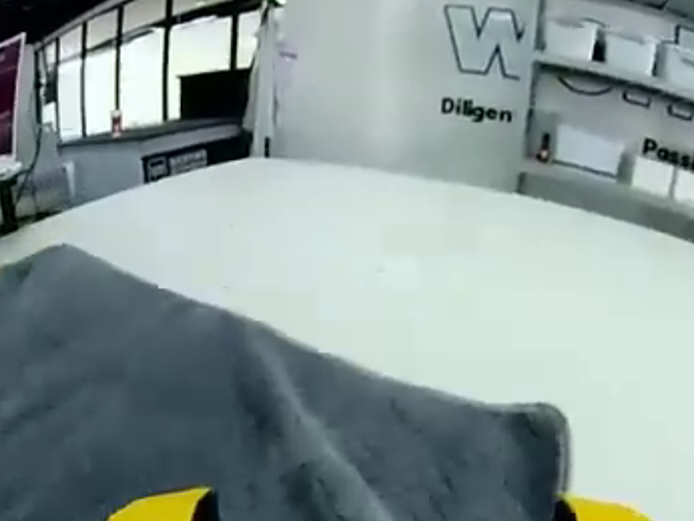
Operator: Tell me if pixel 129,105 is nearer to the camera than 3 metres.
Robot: No.
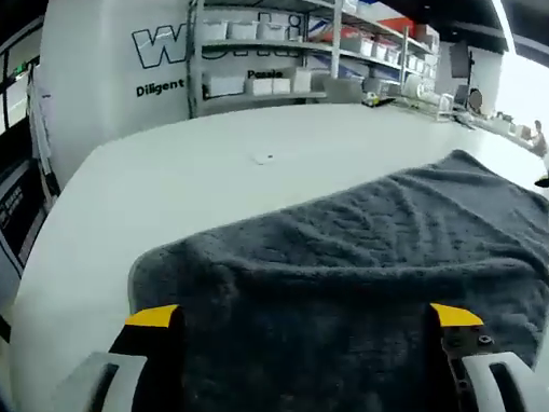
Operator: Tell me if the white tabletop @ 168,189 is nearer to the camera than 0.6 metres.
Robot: Yes.
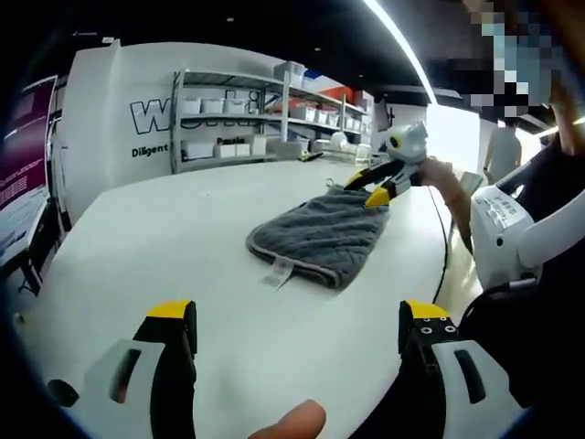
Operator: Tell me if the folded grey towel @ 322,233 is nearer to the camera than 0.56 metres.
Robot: Yes.
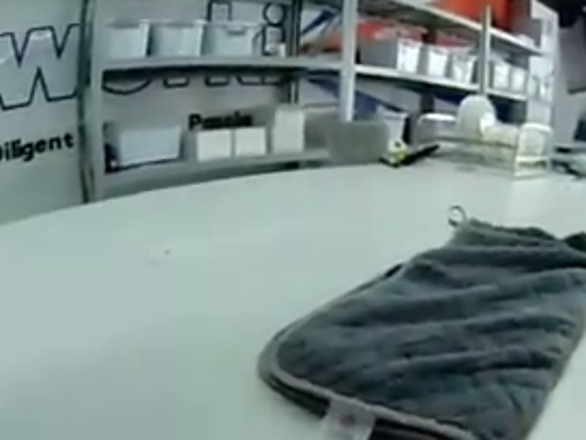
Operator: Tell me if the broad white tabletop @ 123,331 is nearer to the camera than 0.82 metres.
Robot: Yes.
